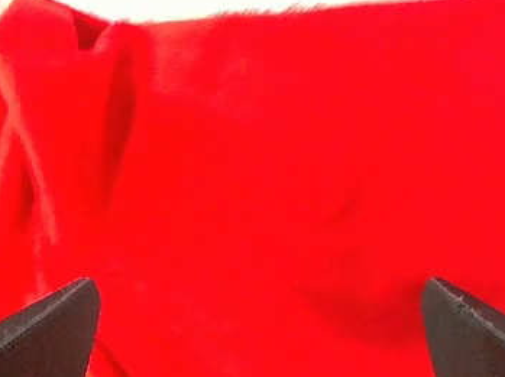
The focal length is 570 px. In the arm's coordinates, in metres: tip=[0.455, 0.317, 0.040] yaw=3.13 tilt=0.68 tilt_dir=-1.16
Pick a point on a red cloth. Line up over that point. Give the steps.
Red cloth: pixel (258, 181)
Spot straight below the gripper: (274, 272)
Offset right in the image ≈ -0.004 m
Offset up in the image ≈ 0.026 m
Image right, in the arm's axes = (cos(yaw), sin(yaw)) = (cos(3.13), sin(3.13)) = (-1.000, 0.012)
Image up, in the arm's axes = (-sin(yaw), cos(yaw)) = (-0.012, -1.000)
Move = offset right × image right + offset up × image up = -0.004 × (-1.000, 0.012) + 0.026 × (-0.012, -1.000) = (0.004, -0.026) m
Goal = tip + move = (0.455, 0.317) + (0.004, -0.026) = (0.459, 0.291) m
Length of the move = √(0.004² + (-0.026)²) = 0.026 m
Lined up to begin with (within 0.02 m)? 0.026 ≥ 0.02, so no
